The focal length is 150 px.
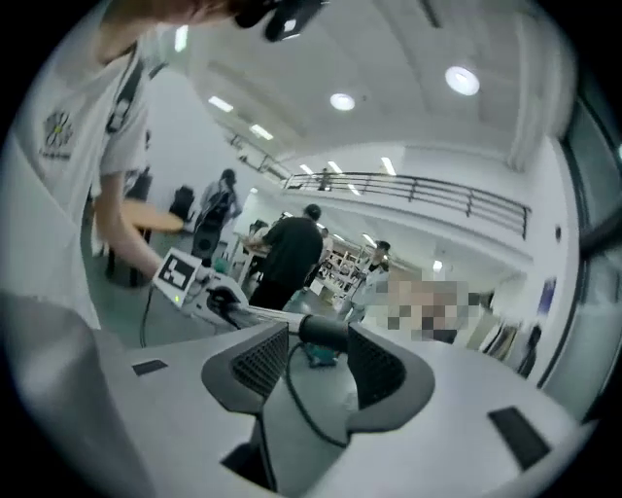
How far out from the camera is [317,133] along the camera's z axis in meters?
5.57

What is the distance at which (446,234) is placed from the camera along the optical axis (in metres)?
2.28

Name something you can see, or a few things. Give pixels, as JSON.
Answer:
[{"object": "black cuff", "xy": [322, 333]}]

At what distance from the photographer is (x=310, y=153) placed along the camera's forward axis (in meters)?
6.27

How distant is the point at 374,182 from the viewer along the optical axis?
12.606 feet

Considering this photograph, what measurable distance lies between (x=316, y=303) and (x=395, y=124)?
5865 mm

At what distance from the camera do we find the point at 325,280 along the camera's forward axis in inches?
168.01

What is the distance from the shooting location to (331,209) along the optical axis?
4565 millimetres

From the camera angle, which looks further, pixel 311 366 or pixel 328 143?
pixel 328 143

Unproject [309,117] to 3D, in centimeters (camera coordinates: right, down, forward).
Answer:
(-25.3, -548.9, 471.3)

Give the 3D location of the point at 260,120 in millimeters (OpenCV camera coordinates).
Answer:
(-2719, -6574, 5579)

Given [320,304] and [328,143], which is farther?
[328,143]

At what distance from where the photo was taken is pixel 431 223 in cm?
249.7

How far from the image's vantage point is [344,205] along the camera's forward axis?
4.04m

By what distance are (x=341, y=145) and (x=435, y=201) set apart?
4.12m

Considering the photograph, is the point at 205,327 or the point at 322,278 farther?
the point at 322,278

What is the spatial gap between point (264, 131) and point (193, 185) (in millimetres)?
6059

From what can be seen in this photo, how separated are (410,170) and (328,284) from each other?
3883 millimetres
